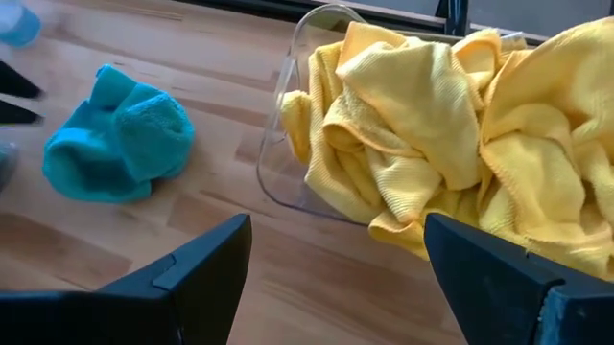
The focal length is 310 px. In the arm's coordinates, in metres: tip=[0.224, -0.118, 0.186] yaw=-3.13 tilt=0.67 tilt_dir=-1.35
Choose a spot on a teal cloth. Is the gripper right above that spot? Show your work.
Teal cloth: pixel (120, 144)
Going straight down, the gripper lands at: (357, 251)
Gap right in the image: about -0.218 m
Gap up in the image: about 0.097 m
Image right, in the arm's axes = (cos(yaw), sin(yaw)) = (cos(-3.13), sin(-3.13)) = (-1.000, -0.012)
Image up, in the arm's axes = (-sin(yaw), cos(yaw)) = (0.012, -1.000)
Move = gap right * image right + gap up * image up = -0.218 * (-1.000, -0.012) + 0.097 * (0.012, -1.000) = (0.219, -0.094) m
New position = tip + move = (0.224, -0.118) + (0.219, -0.094) = (0.443, -0.212) m
Length of the move = sqrt(0.219^2 + (-0.094)^2) = 0.238 m
Lined up (within 0.02 m)? 0.238 >= 0.02, so no
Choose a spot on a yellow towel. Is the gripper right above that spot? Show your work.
Yellow towel: pixel (461, 129)
Going straight down, the gripper lands at: (357, 251)
Gap right in the image: about 0.072 m
Gap up in the image: about 0.070 m
Image right, in the arm's axes = (cos(yaw), sin(yaw)) = (cos(-3.13), sin(-3.13)) = (-1.000, -0.012)
Image up, in the arm's axes = (-sin(yaw), cos(yaw)) = (0.012, -1.000)
Move = gap right * image right + gap up * image up = 0.072 * (-1.000, -0.012) + 0.070 * (0.012, -1.000) = (-0.071, -0.071) m
New position = tip + move = (0.224, -0.118) + (-0.071, -0.071) = (0.153, -0.189) m
Length of the move = sqrt((-0.071)^2 + (-0.071)^2) = 0.100 m
Lined up (within 0.02 m)? 0.100 >= 0.02, so no
